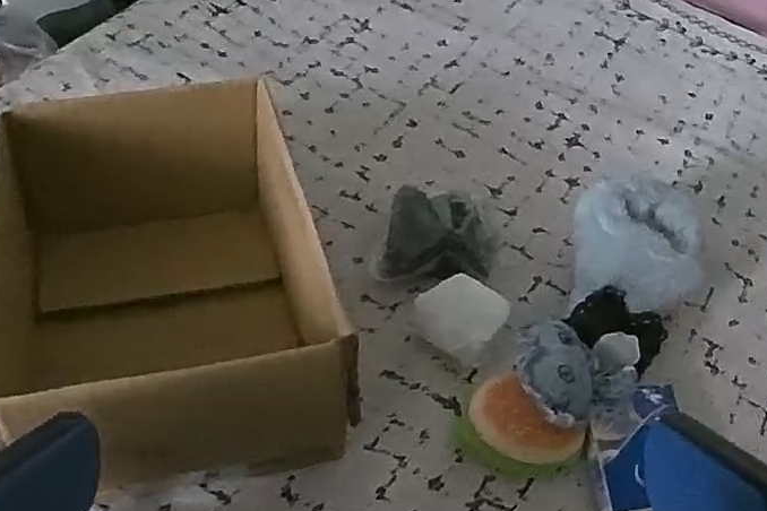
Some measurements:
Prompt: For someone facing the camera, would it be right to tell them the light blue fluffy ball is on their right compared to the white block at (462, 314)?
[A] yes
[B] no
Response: B

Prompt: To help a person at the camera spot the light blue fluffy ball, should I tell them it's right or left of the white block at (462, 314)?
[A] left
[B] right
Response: B

